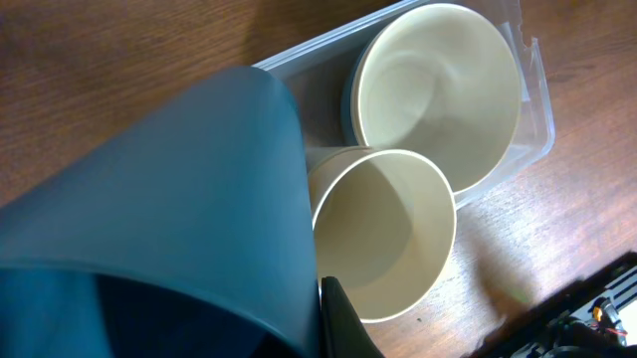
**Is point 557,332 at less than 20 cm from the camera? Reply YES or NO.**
NO

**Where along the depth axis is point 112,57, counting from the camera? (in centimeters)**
29.4 cm

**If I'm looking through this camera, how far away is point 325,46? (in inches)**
11.0 in

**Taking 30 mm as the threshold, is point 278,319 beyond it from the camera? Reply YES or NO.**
YES

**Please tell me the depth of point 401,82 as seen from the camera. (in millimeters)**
354 mm

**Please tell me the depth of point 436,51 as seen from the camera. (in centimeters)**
33.9 cm

